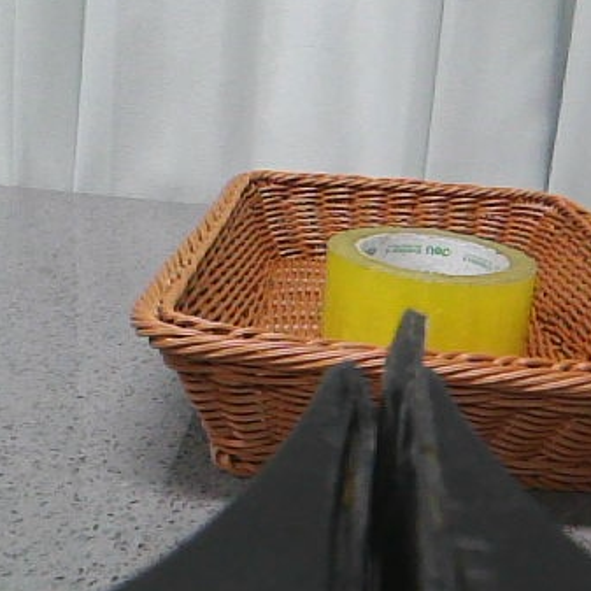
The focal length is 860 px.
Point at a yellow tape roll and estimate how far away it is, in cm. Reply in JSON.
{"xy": [470, 284], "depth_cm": 40.7}
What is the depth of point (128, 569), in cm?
28.1
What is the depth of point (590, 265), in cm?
51.0
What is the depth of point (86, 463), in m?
0.340
